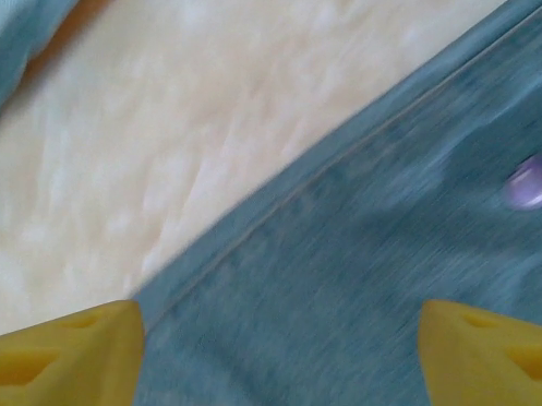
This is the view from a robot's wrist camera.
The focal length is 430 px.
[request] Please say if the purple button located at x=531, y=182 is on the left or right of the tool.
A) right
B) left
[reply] A)
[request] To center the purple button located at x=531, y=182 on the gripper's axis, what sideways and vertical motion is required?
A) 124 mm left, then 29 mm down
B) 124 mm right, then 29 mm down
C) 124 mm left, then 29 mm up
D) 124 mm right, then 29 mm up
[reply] B)
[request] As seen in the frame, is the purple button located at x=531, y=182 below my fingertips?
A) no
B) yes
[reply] A)
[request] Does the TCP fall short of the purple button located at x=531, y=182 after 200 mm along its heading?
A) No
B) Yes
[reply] A)
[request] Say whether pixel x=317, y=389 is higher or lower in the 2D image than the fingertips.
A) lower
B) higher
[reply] A)
